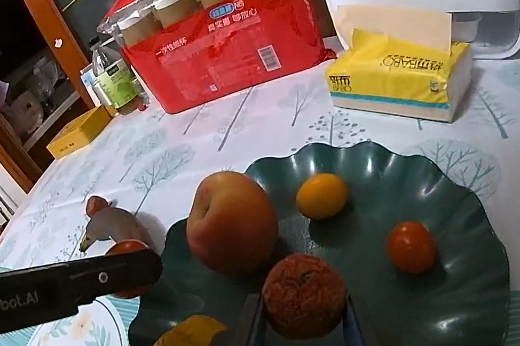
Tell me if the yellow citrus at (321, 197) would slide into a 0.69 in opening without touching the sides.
no
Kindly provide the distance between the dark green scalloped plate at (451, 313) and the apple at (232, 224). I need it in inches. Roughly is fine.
Around 5 in, point to point.
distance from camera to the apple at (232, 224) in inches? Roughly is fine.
I'd say 8 in.
